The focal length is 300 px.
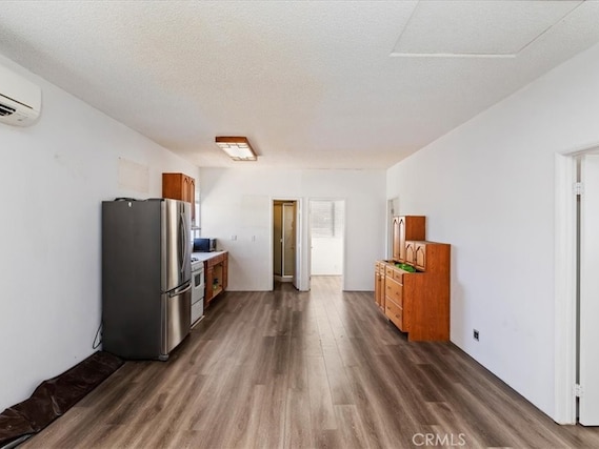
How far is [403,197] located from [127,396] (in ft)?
15.4

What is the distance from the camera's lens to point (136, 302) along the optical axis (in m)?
3.11

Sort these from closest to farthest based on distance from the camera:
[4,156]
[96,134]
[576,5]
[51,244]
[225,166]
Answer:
[576,5]
[4,156]
[51,244]
[96,134]
[225,166]

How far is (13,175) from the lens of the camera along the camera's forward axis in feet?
7.07

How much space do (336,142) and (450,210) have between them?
173cm

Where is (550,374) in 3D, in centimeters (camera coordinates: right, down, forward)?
(186, 112, 220)

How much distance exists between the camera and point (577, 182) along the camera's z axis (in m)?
2.13

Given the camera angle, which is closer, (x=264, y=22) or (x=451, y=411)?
(x=264, y=22)

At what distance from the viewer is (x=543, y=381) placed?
2.25 metres

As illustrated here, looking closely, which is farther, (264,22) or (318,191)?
(318,191)

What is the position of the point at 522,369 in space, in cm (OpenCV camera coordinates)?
(186, 121, 246)

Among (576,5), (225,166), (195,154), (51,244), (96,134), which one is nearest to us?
(576,5)

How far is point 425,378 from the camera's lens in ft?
9.21

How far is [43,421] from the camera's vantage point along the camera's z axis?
7.03 ft

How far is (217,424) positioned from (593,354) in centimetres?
274

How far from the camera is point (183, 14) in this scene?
1597 mm

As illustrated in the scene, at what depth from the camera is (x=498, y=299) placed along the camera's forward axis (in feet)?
9.13

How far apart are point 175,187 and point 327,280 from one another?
14.8 ft

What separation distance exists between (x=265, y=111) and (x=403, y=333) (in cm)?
323

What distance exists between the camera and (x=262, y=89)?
98.7 inches

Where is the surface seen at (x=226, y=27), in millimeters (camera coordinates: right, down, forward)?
(-413, -1123, 1703)

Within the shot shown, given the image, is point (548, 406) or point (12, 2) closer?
point (12, 2)

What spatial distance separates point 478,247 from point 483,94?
1491mm
